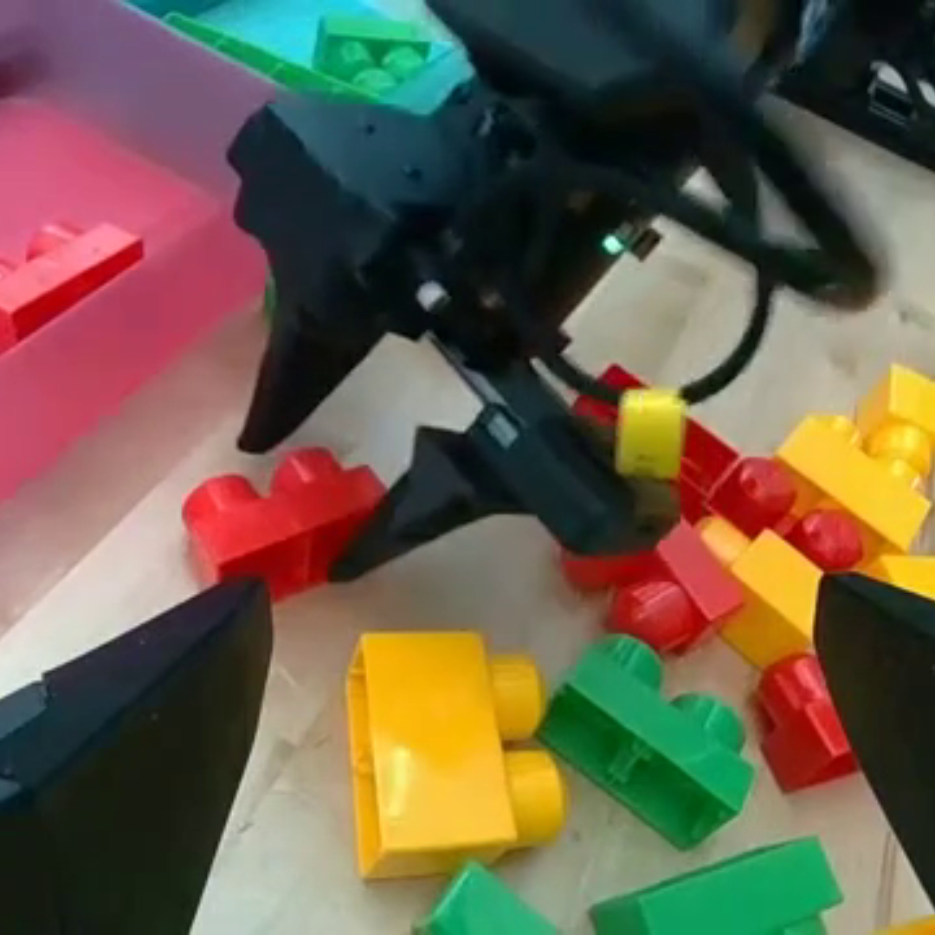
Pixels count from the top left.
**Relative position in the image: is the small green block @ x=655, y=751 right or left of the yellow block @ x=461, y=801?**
right

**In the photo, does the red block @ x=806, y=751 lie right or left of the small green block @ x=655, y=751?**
right

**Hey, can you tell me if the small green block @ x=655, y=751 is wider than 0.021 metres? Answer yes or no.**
yes

